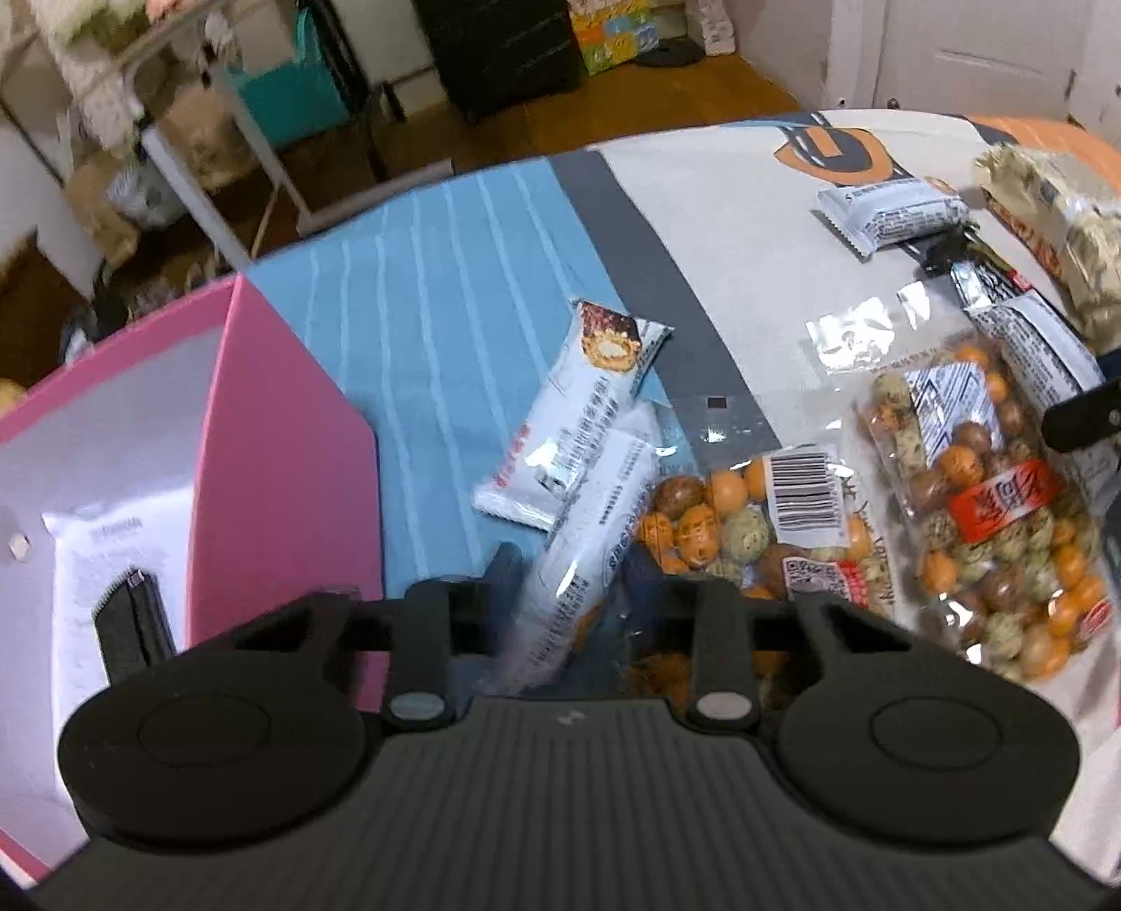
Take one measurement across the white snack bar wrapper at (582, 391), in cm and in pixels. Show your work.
Physical span ≈ 9.2 cm
Opposite edges: (511, 520), (625, 314)
Span in pixels = √((625 − 511)² + (520 − 314)²) = 235 px
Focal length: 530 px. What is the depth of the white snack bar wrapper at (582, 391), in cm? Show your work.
Depth = focal length × physical span ÷ span in pixels = 530 × 9.2 ÷ 235 = 20.7 cm
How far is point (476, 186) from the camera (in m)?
0.308
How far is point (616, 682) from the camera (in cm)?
15.4
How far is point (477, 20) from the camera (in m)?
0.946
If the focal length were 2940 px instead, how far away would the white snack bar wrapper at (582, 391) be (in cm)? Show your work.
Depth = focal length × physical span ÷ span in pixels = 2940 × 9.2 ÷ 235 = 115.1 cm
